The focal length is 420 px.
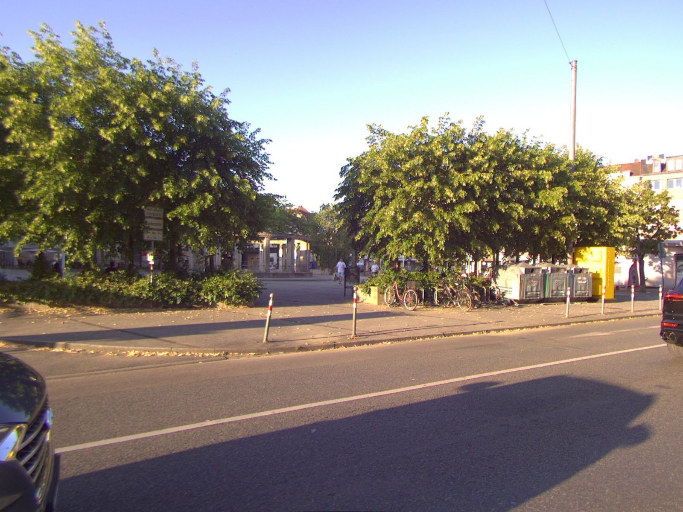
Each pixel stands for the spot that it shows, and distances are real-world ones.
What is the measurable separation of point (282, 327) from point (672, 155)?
265 feet

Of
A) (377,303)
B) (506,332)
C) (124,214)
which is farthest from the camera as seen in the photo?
(377,303)

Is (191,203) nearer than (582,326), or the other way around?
(582,326)

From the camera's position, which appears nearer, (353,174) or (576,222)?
(353,174)

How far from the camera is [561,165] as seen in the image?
18793mm

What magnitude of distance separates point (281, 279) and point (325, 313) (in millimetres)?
16622

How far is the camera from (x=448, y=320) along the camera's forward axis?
37.8 feet

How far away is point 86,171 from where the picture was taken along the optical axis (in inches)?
462

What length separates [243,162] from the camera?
15.2m

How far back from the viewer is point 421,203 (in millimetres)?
15740

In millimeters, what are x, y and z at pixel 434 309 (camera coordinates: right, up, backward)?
(3016, -1679, -13633)

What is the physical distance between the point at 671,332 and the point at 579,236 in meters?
15.3

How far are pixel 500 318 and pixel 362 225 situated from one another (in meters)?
6.03

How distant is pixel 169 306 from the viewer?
13127mm

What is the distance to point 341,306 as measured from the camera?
13.9m

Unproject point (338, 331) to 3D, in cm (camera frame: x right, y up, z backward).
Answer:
(-6, -163, -941)

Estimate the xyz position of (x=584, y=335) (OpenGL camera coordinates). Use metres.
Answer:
(5.52, -1.74, -9.50)

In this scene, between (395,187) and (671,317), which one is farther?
(395,187)

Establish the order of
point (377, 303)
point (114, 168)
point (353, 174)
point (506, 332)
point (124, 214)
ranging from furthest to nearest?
1. point (353, 174)
2. point (377, 303)
3. point (124, 214)
4. point (114, 168)
5. point (506, 332)

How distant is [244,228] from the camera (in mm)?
13504

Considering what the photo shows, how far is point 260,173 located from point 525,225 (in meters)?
11.3

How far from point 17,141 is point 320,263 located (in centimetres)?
6065

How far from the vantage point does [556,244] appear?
19155 mm
